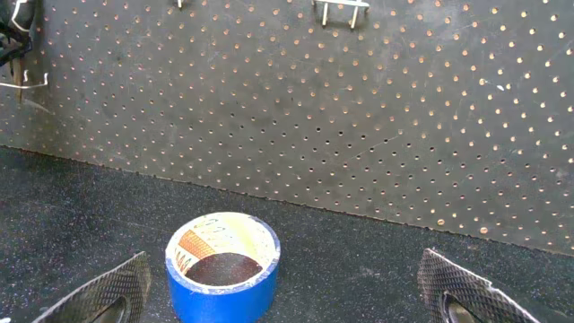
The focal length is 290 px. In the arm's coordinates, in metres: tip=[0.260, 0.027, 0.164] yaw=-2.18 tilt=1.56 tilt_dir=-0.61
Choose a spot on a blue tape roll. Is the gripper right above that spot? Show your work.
Blue tape roll: at (222, 301)
Going straight down, the gripper lands: below the picture
Offset right in the picture ≈ -0.032 m
Offset up in the picture ≈ 0.058 m
Picture right, in the arm's axes = (cos(yaw), sin(yaw)) = (cos(-2.18), sin(-2.18)) = (-0.572, -0.820)
Picture up, in the arm's axes = (-sin(yaw), cos(yaw)) = (0.820, -0.572)
Move = offset right × picture right + offset up × picture up = -0.032 × (-0.572, -0.820) + 0.058 × (0.820, -0.572) = (0.066, -0.007) m
New position = tip + move = (0.260, 0.027) + (0.066, -0.007) = (0.326, 0.020) m
Length of the move = √(0.066² + (-0.007)²) = 0.066 m
Lined up (within 0.02 m)? 0.066 ≥ 0.02, so no
